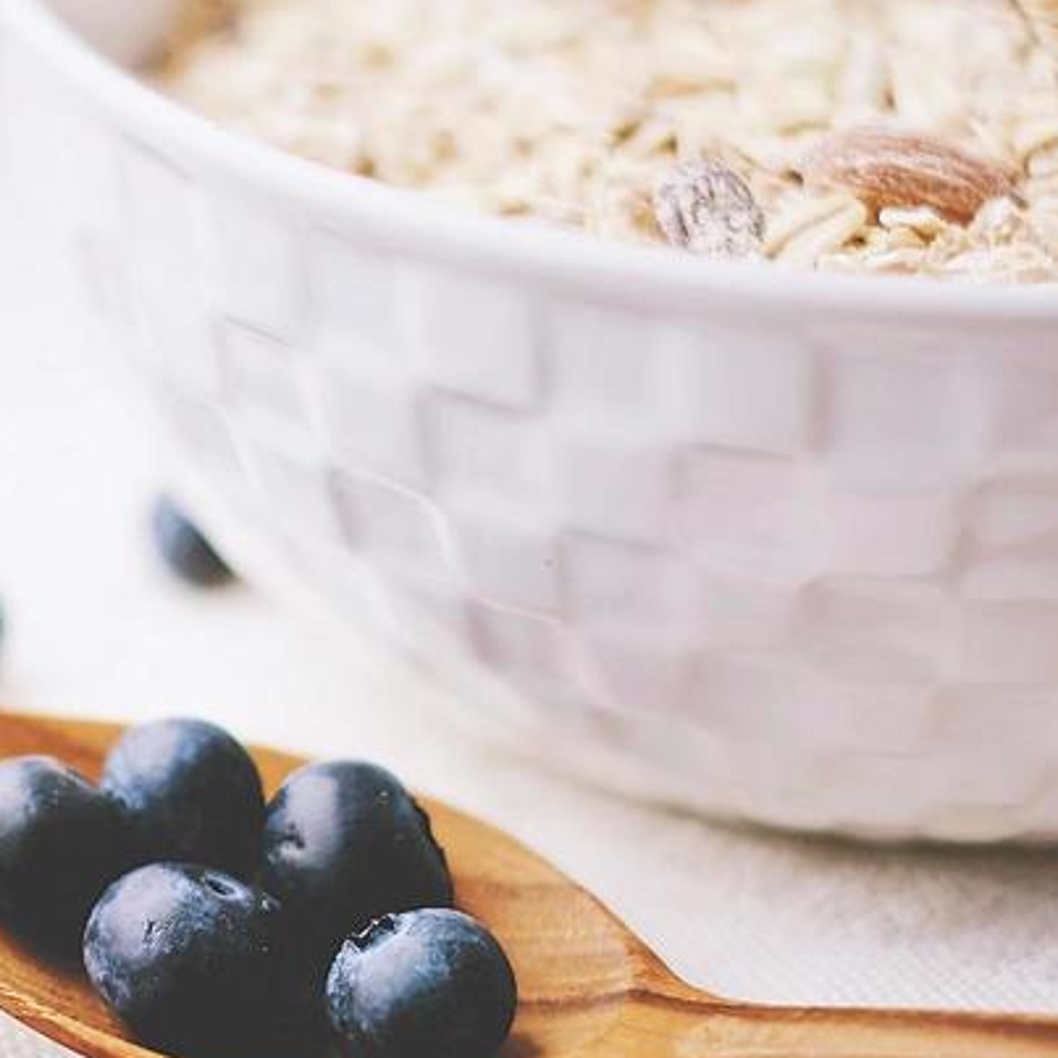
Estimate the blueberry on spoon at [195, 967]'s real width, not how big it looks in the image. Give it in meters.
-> 0.02 metres.
